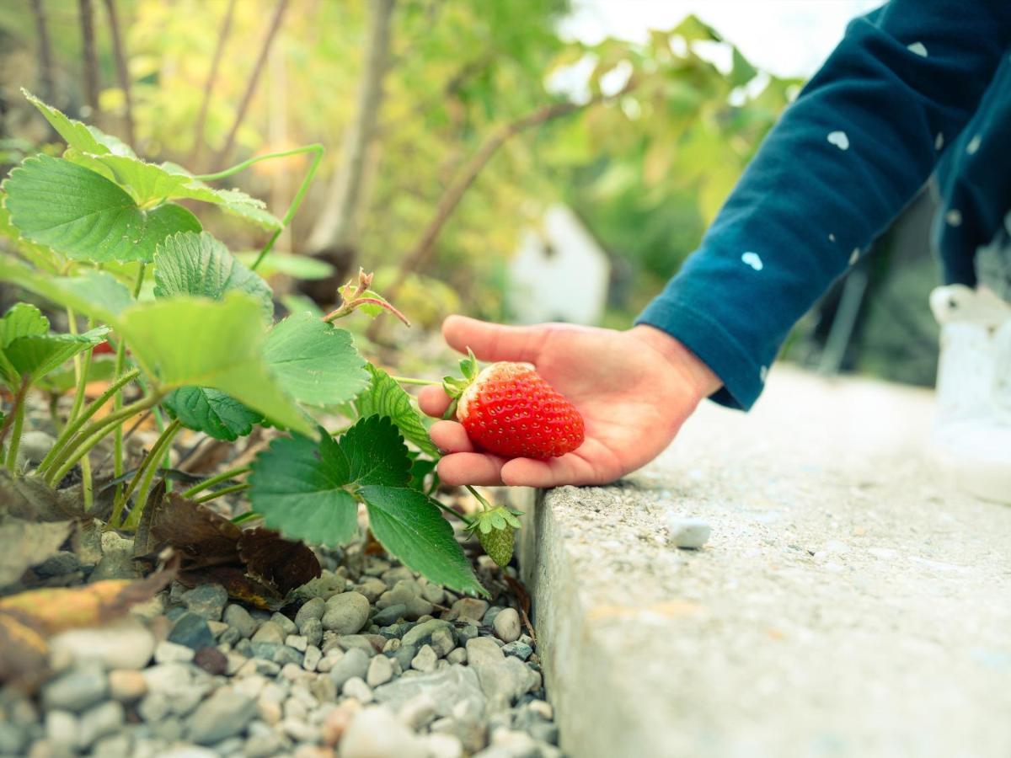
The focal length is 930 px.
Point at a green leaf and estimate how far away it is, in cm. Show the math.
Location: (208, 349)
Opposite edges: (127, 309), (309, 426)
Span in the image = sqrt((309 - 127)^2 + (426 - 309)^2) = 216 px
Actual span: about 5.4 cm
Distance = focal length * actual span / span in the image = 930 * 5.4 / 216 = 23.2 cm
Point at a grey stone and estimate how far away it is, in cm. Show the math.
Location: (441, 691)
Opposite edges: (375, 689), (484, 694)
Span in the image = sqrt((484 - 375)^2 + (694 - 689)^2) = 109 px
Actual span: about 3.2 cm
Distance = focal length * actual span / span in the image = 930 * 3.2 / 109 = 27.3 cm
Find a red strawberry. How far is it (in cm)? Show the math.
Location: (516, 413)
Opposite edges: (446, 383), (582, 440)
Span in the image = sqrt((582 - 446)^2 + (440 - 383)^2) = 147 px
Actual span: about 5.2 cm
Distance = focal length * actual span / span in the image = 930 * 5.2 / 147 = 32.9 cm
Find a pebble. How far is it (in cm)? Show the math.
Location: (106, 643)
Opposite edges: (50, 645), (153, 643)
Span in the image = sqrt((153 - 50)^2 + (645 - 643)^2) = 103 px
Actual span: about 2.8 cm
Distance = focal length * actual span / span in the image = 930 * 2.8 / 103 = 25.3 cm
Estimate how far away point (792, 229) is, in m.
0.399
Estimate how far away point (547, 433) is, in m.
0.325
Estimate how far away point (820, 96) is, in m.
0.412
